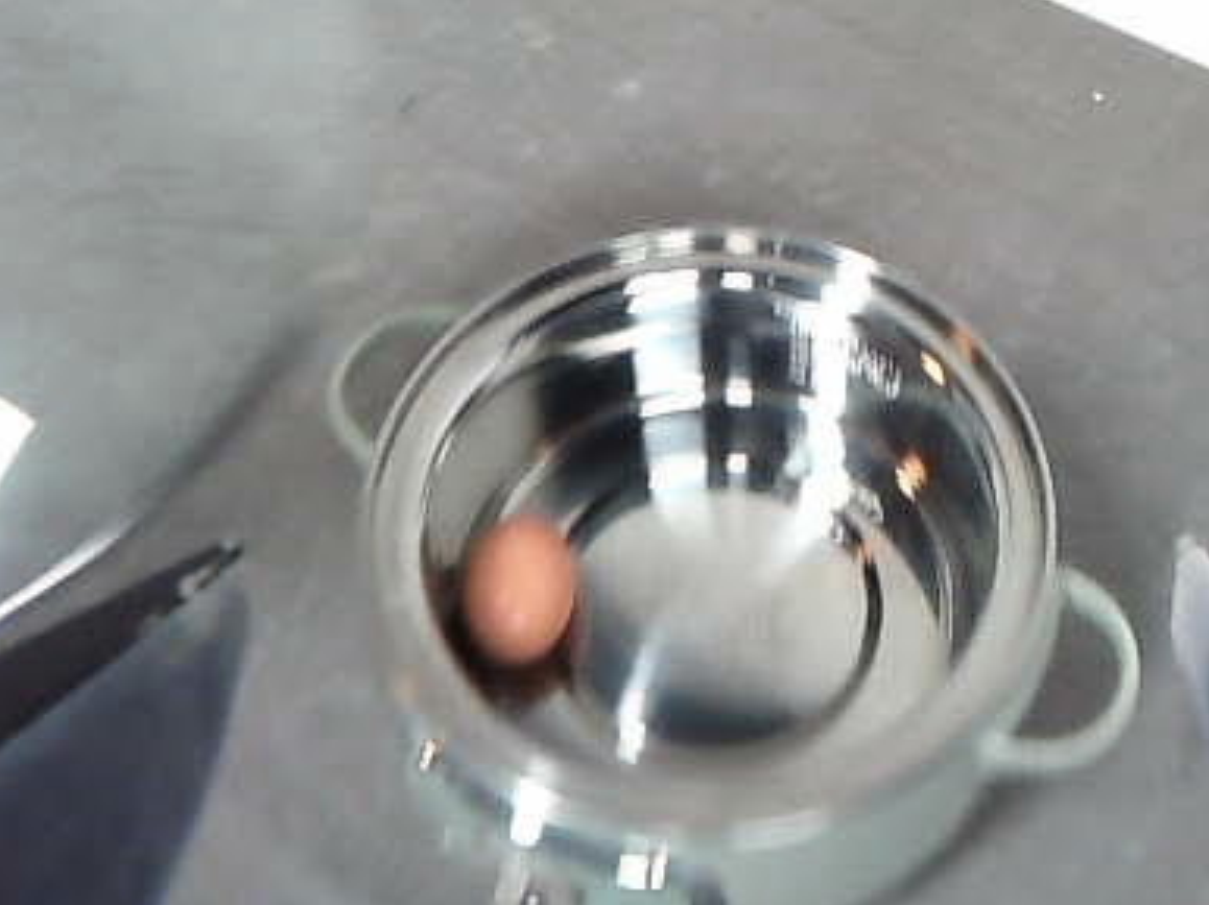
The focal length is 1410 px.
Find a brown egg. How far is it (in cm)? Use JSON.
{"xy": [524, 584], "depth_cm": 50.8}
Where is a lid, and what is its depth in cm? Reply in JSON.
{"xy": [36, 189], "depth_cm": 73.3}
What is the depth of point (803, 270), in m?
0.52
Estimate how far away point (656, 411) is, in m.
0.57
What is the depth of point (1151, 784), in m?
0.56
